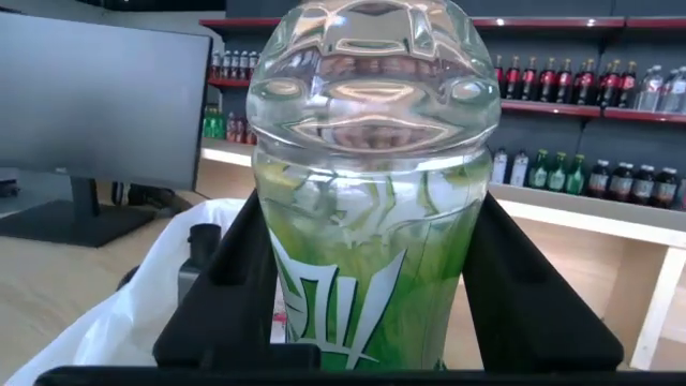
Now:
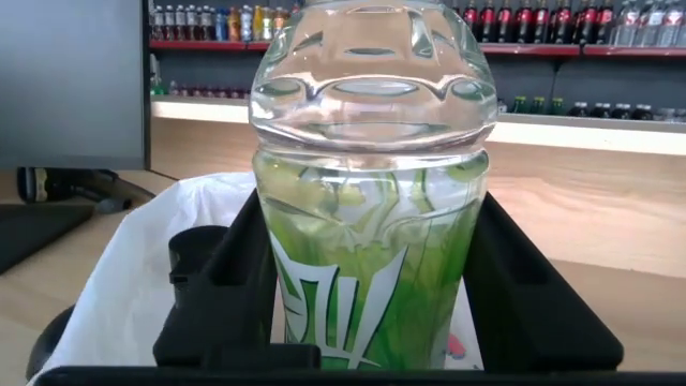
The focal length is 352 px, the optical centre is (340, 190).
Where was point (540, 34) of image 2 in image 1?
[563, 95]
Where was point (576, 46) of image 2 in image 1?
[597, 108]
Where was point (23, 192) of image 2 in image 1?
[114, 197]
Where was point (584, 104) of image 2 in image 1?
[606, 163]
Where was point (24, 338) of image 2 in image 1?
[108, 280]
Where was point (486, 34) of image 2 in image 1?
[510, 92]
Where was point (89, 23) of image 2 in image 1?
[169, 99]
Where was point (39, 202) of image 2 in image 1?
[123, 204]
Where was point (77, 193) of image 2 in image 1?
[148, 202]
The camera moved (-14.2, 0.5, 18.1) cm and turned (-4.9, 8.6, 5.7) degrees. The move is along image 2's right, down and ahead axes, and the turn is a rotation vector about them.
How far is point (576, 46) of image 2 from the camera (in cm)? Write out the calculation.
Same point in image 1: (597, 108)
Lens distortion: small
Without the rotation = (597, 108) rotated by (4.9, -8.6, -5.7) degrees = (519, 63)
Shift in x = 519 - 576 = -57 px
Pixels from centre = 519 - 340 = 179 px
Depth = (focal length × move right - pixels from centre × move ahead) / shift = (352 × (-14.2) - 179 × 18.1) / (-57) = (-4998.4 - 3239.9) / (-57) = -8238.3 / (-57) = 144.5 cm
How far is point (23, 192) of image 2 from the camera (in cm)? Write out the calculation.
Same point in image 1: (114, 197)
Lens distortion: small
Without the rotation = (114, 197) rotated by (4.9, -8.6, -5.7) degrees = (32, 194)
Shift in x = 32 - 23 = 9 px, too small to triangulate
Depth by eye ≈ 55.9 cm
